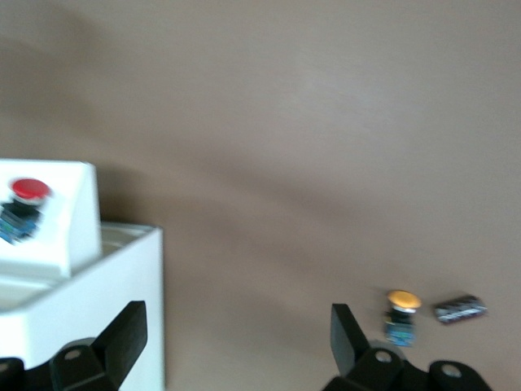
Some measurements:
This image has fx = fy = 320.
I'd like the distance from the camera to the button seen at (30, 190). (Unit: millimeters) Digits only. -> 373
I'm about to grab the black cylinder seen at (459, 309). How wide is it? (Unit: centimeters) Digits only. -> 3.2
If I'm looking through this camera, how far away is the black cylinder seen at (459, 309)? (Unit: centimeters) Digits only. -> 46.9
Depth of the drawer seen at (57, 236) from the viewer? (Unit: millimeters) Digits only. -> 381
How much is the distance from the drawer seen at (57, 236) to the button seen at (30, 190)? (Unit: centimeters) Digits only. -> 6.3
